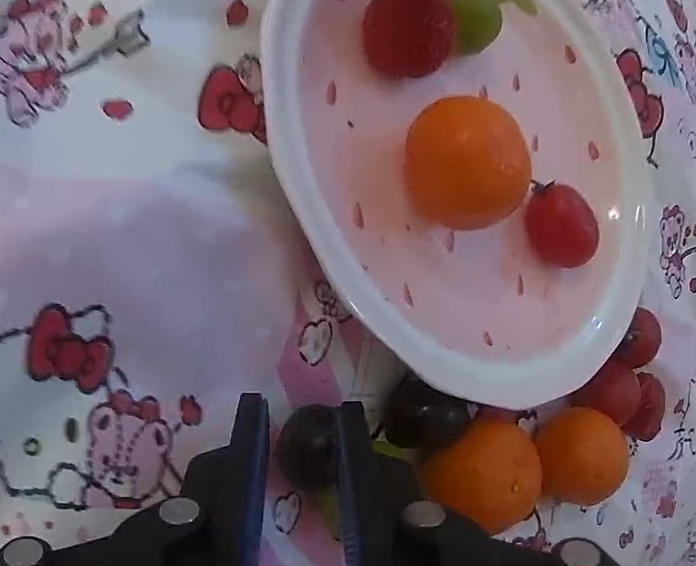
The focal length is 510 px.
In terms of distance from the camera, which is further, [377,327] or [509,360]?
[509,360]

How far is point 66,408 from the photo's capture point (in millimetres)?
108

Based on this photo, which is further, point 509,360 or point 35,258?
point 509,360

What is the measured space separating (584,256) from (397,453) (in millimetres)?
115

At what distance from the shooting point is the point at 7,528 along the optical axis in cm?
9.6

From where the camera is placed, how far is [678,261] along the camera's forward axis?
26.3cm

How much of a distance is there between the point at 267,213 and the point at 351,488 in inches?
3.03

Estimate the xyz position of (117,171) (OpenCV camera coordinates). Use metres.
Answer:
(-0.056, -0.028, 0.114)

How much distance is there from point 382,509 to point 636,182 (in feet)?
0.706

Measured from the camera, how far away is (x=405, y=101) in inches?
7.06

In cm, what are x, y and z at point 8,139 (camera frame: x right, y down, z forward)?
(-8.2, -3.5, 10.1)

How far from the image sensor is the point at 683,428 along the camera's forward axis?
24.2 cm

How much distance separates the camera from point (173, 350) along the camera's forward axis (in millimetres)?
125

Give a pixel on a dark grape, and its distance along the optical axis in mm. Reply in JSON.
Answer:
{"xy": [308, 444], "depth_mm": 132}

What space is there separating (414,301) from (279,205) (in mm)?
56

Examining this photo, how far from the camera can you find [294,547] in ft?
0.451

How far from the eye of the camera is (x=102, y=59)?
0.122 metres

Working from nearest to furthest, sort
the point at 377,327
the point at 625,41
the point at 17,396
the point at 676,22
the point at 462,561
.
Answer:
the point at 462,561, the point at 17,396, the point at 377,327, the point at 625,41, the point at 676,22
